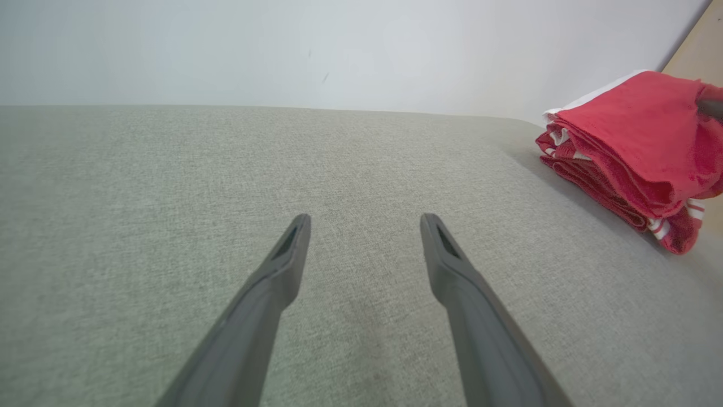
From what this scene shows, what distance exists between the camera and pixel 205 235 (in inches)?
5.65

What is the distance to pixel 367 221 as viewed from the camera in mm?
182

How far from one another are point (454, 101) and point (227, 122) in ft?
1.80

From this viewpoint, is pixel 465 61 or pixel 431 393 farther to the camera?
pixel 465 61

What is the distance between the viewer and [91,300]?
106 millimetres

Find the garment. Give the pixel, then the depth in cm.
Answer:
[627,152], 25.4 cm

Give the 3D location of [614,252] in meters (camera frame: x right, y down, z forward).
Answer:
(0.224, 0.049, 0.231)

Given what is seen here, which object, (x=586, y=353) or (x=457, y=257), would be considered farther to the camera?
(x=586, y=353)

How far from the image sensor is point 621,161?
9.89 inches

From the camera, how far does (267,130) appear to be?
0.26 metres

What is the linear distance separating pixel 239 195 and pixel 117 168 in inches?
3.05

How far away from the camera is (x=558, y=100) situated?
31.04 inches

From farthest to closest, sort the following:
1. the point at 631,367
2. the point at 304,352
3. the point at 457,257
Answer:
the point at 631,367
the point at 304,352
the point at 457,257

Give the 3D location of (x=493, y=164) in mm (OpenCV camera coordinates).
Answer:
(159, -38, 323)

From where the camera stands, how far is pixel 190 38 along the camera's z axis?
0.38 metres

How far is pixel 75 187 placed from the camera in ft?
0.48

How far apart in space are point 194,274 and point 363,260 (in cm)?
8.4

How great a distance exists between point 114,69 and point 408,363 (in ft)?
1.60
